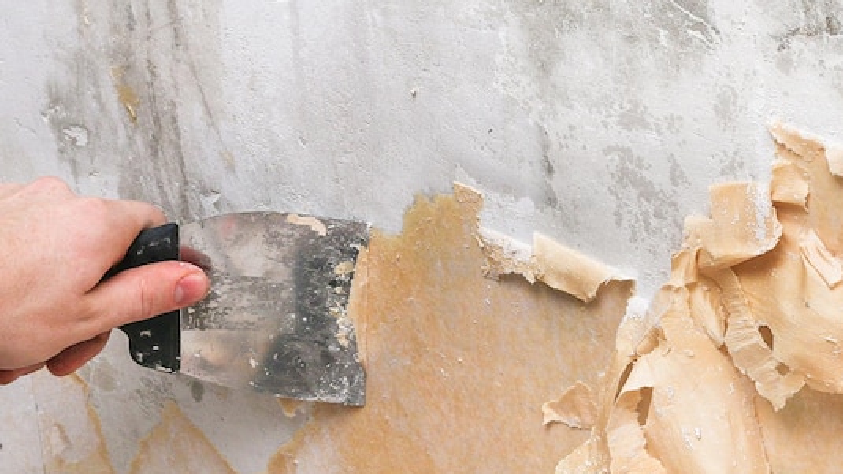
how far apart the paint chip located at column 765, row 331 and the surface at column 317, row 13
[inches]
12.8in.

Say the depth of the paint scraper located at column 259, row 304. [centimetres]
107.9cm.

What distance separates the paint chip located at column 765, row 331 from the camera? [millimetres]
946mm.

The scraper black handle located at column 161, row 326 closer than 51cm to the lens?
No.

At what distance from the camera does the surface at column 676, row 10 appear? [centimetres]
93.0cm.

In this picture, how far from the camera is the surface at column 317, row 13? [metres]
1.061m.

